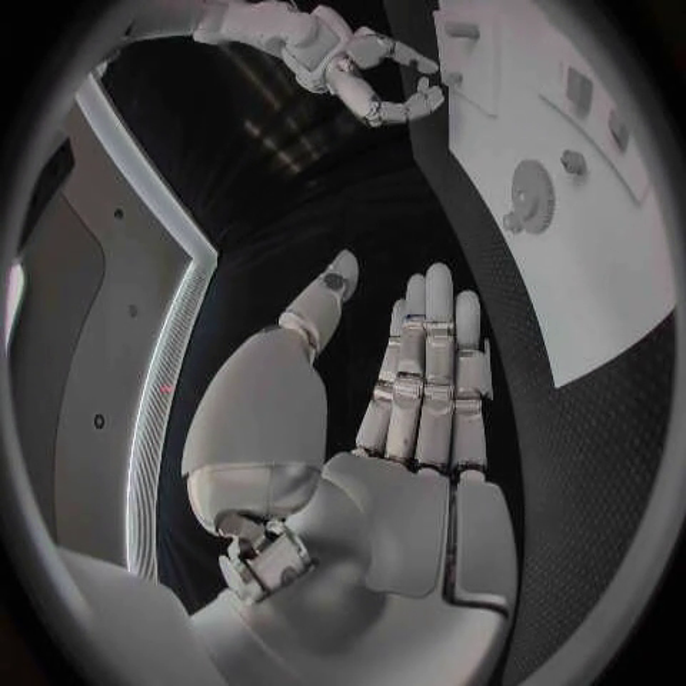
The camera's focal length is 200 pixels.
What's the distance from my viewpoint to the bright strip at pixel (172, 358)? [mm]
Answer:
Approximately 1175 mm.
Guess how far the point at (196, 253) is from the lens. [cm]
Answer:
I'd estimate 138.6 cm.
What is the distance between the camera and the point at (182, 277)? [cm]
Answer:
Somewhere near 128.3 cm.
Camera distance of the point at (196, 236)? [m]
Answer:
It's about 1.380 m away.
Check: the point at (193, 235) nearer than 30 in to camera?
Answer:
Nope
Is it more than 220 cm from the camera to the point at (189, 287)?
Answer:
Nope
